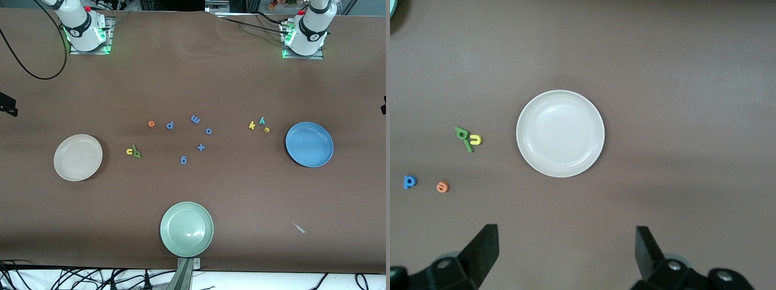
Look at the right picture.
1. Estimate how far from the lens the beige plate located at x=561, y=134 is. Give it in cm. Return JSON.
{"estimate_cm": 54.6}
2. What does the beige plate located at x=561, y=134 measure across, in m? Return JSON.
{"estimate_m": 0.199}
